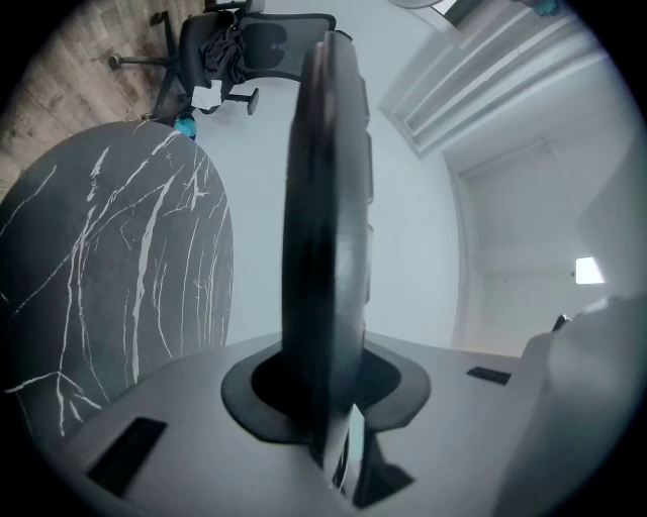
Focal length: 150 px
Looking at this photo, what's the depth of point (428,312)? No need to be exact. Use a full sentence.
Along the camera's viewing axis, point (428,312) is 1011 mm out.
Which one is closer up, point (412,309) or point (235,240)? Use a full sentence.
Between point (412,309) and point (235,240), the lens is nearest to point (235,240).
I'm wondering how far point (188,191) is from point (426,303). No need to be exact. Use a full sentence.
The straight-line distance between point (426,303) and point (188,191) is 1423 mm.
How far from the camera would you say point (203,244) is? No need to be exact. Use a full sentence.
Measured from the camera, point (203,244) is 373 mm away.
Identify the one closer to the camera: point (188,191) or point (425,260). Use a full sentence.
Of point (188,191) and point (425,260), nearest the camera position is point (188,191).
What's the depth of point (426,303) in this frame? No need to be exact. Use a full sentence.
The distance between the lens and point (426,303) is 1009 mm.
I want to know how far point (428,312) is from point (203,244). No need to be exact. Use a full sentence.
The 3D distance between point (428,312) and point (203,244) comes to 1416 mm.
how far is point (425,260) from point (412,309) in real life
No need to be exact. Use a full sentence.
Point (412,309) and point (425,260) are 384 mm apart.
